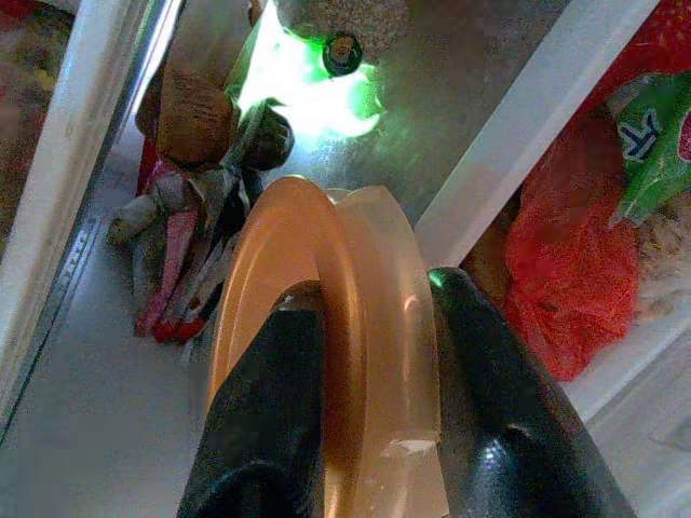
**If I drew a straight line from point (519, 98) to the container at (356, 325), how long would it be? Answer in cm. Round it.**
~14 centimeters

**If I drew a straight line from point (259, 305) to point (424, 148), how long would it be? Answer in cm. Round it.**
~12 centimeters

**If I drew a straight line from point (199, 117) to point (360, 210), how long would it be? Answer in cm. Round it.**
~33 centimeters

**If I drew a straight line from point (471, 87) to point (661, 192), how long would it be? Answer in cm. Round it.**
~11 centimeters

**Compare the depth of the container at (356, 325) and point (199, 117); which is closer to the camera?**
the container at (356, 325)

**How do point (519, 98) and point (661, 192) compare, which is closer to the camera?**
point (519, 98)

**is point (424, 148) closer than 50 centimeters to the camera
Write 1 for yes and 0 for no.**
1

